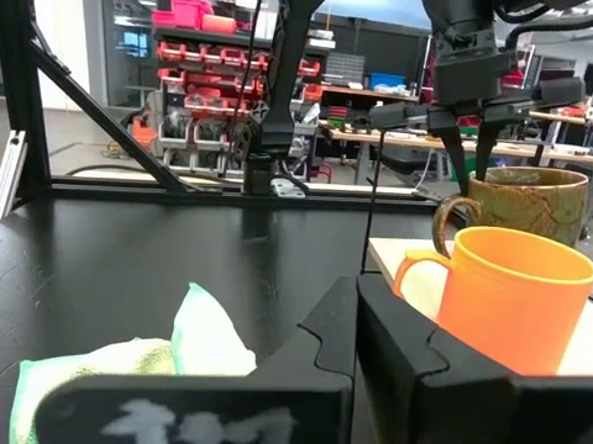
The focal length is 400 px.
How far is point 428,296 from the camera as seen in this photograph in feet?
1.262

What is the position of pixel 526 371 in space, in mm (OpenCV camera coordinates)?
(145, 95, 243)

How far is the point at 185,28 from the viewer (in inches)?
80.72

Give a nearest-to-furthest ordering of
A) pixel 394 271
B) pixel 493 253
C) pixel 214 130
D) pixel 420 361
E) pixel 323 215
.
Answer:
pixel 420 361 → pixel 493 253 → pixel 394 271 → pixel 323 215 → pixel 214 130

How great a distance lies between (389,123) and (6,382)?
38.1cm

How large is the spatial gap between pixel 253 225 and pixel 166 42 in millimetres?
1825

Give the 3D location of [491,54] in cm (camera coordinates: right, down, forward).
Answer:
(15.5, -13.3, 30.9)

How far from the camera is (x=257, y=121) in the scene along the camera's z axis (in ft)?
2.162

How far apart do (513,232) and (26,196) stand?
0.675 metres

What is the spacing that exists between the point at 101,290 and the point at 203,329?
165 millimetres

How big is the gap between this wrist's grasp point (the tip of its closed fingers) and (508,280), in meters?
0.159

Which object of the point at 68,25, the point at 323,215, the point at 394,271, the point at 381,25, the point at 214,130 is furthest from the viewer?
the point at 68,25

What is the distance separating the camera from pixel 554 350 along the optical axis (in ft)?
0.779

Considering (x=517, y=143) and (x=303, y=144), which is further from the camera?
(x=517, y=143)

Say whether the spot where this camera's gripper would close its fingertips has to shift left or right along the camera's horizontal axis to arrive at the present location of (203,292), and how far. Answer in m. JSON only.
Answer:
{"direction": "left", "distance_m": 0.094}

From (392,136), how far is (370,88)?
1565 millimetres

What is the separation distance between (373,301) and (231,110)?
7.179ft

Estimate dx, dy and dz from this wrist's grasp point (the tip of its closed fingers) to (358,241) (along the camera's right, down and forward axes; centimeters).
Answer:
(8.1, 1.1, 50.1)

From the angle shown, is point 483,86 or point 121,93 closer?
point 483,86

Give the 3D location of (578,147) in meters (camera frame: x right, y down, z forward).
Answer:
(2.057, -0.545, 2.791)

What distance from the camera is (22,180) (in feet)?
2.059

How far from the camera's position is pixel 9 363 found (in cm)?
31.4

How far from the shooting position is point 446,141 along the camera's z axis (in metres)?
0.376

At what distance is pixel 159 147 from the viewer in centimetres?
222.4

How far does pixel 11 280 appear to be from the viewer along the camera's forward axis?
0.421 meters

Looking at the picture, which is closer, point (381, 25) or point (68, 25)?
point (381, 25)

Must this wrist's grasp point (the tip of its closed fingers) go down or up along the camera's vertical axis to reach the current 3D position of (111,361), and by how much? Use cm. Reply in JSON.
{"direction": "down", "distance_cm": 6.5}
